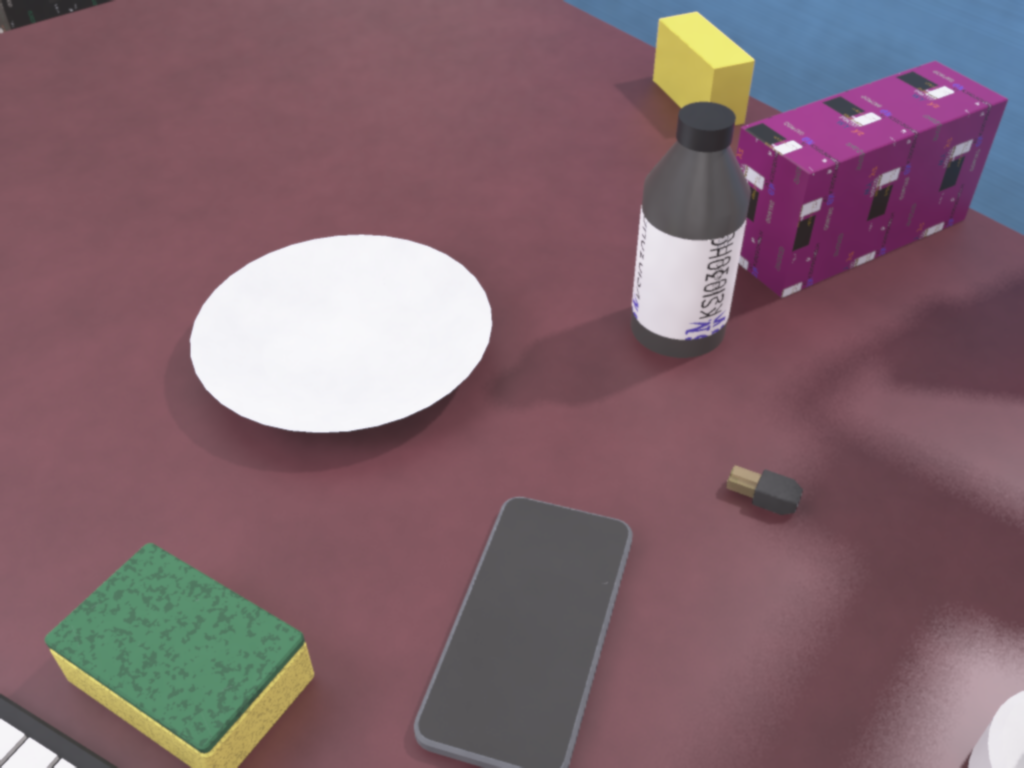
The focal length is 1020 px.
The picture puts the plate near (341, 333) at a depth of 632 mm.
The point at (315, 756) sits 441 mm from the camera.
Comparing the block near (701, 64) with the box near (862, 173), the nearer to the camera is the box.
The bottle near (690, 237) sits 558 mm from the camera.
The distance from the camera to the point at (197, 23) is 954 mm.
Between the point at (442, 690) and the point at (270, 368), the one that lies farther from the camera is the point at (270, 368).
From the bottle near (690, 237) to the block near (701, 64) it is 285 mm.
